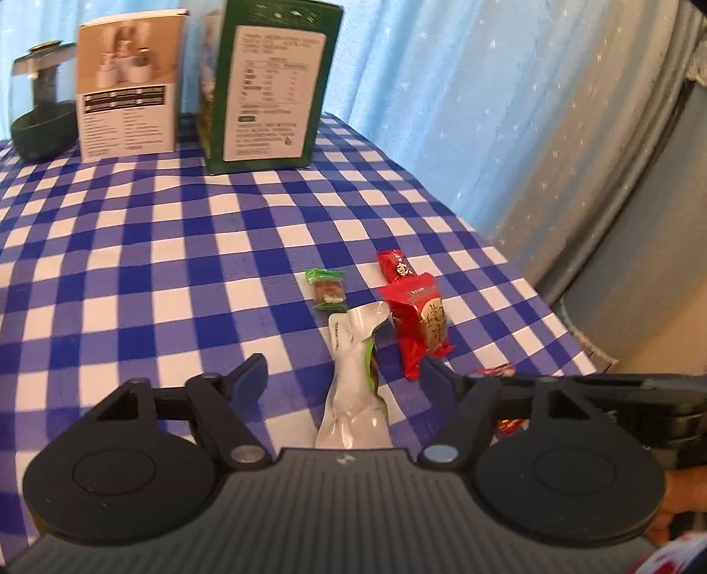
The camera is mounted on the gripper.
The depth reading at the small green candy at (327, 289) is 241 mm.
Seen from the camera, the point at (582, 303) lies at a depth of 959 mm.
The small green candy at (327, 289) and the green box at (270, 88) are 221 mm apart.
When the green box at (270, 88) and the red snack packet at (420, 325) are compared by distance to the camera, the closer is the red snack packet.
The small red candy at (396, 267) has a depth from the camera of 274 mm.
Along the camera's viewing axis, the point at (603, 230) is 873 mm out.
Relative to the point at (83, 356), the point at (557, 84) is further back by 484 mm.
